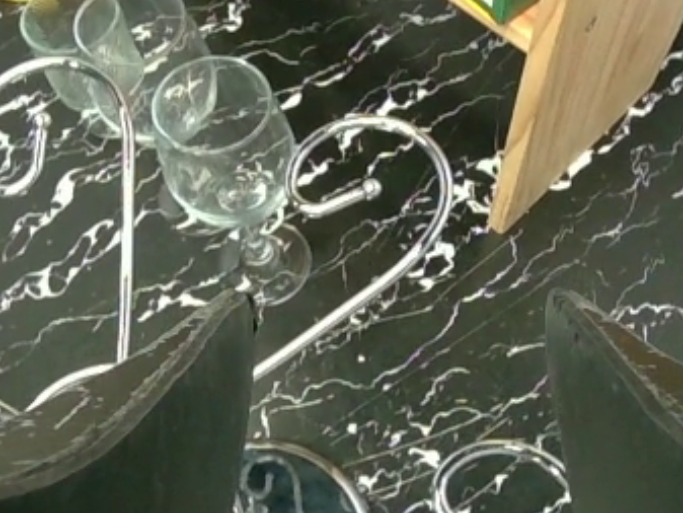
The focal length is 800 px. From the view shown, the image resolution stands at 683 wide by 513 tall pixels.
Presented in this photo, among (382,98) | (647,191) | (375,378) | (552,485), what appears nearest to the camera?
(552,485)

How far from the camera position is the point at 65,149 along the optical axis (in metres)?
0.649

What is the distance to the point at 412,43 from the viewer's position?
67.9 cm

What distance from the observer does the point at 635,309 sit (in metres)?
0.566

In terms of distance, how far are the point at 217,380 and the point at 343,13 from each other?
620 millimetres

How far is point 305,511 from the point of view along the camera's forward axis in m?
0.514

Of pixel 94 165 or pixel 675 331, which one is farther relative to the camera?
pixel 94 165

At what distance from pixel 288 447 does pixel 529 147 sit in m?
0.251

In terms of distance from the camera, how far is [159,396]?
0.097 meters

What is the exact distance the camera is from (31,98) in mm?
672

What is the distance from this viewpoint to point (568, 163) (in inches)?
23.73

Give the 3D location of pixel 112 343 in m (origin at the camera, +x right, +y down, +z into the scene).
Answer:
(-0.160, 0.061, 0.578)

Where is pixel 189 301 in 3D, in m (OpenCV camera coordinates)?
(-0.109, 0.032, 0.588)

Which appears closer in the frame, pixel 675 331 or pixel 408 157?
pixel 675 331

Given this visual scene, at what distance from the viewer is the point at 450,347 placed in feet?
1.842

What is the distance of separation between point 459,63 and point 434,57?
22mm

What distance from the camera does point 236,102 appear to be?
1.433 feet

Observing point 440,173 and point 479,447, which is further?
point 440,173

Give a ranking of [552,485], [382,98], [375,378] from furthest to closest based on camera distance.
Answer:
[382,98]
[375,378]
[552,485]

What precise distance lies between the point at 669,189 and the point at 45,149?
0.497 m

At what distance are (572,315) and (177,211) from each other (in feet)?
1.709

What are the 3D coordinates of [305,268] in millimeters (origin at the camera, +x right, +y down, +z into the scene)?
(-26, 8, 591)

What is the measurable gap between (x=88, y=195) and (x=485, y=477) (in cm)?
36.4
